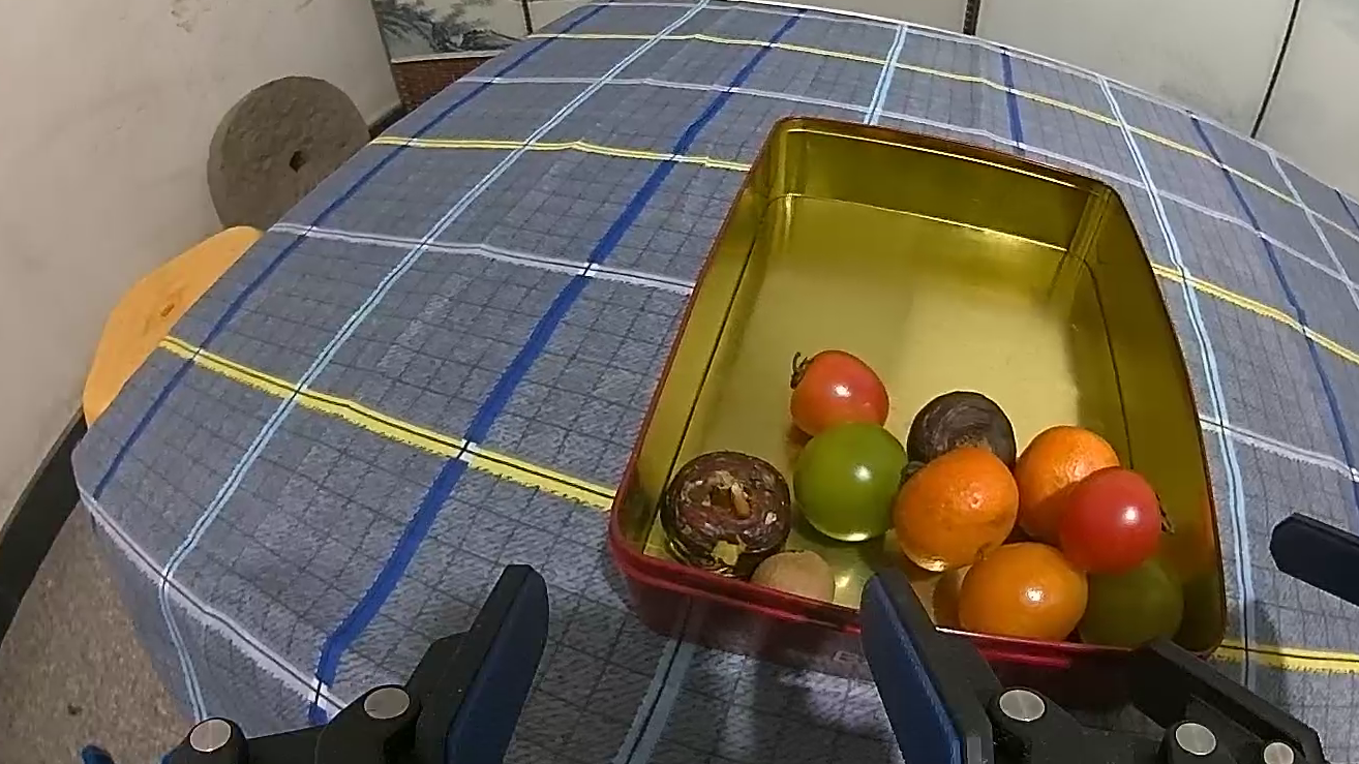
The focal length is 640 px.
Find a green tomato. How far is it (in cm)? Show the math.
Pixel: (850, 464)
Edges: (830, 538), (861, 423)
Size in the image = √((861 − 830)² + (538 − 423)²) = 119 px
True size ≈ 3.6 cm
Depth = focal length × true size ÷ size in the image = 640 × 3.6 ÷ 119 = 19.4 cm
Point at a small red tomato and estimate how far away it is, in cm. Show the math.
Pixel: (833, 386)
Edges: (791, 396), (882, 383)
Size in the image = √((882 − 791)² + (396 − 383)²) = 92 px
True size ≈ 3.2 cm
Depth = focal length × true size ÷ size in the image = 640 × 3.2 ÷ 92 = 22.3 cm
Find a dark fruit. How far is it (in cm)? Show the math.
Pixel: (724, 512)
Edges: (664, 493), (789, 530)
Size in the image = √((789 − 664)² + (530 − 493)²) = 130 px
True size ≈ 3.9 cm
Depth = focal length × true size ÷ size in the image = 640 × 3.9 ÷ 130 = 19.2 cm
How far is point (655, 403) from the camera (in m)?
0.18
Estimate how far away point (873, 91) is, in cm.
41.2
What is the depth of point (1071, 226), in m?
0.28
